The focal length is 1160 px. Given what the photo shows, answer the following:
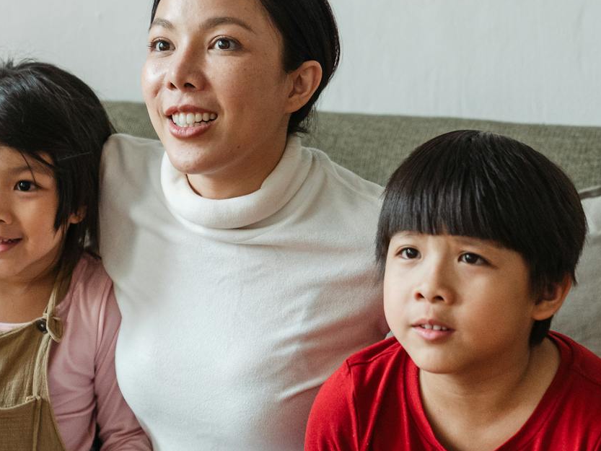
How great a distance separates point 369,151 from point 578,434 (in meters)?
0.70

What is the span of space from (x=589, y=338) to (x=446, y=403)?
0.38 metres

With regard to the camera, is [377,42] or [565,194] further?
[377,42]

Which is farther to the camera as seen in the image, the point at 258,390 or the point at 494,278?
the point at 258,390

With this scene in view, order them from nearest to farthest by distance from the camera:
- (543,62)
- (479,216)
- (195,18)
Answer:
(479,216), (195,18), (543,62)

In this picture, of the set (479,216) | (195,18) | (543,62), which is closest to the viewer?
(479,216)

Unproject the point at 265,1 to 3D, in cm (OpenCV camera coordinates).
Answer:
(-4, -26, 136)

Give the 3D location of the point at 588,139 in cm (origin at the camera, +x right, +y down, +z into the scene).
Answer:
(41, -12, 169)

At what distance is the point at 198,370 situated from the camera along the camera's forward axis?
4.58 feet

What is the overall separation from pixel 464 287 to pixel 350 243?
0.97ft

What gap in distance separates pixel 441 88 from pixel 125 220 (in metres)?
0.68

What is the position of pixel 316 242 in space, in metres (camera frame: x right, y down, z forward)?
(0.02, 0.02, 1.39)

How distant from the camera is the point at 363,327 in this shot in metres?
1.40

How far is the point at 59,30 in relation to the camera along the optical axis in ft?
7.00

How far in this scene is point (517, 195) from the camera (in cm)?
111

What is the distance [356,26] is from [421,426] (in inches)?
37.5

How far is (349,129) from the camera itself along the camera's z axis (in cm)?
179

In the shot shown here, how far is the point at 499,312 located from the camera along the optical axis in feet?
3.63

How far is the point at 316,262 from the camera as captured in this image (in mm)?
1391

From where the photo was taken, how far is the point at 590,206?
1.56 meters

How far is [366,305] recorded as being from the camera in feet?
4.55

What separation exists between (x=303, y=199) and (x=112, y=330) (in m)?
0.32

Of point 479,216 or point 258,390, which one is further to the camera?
point 258,390
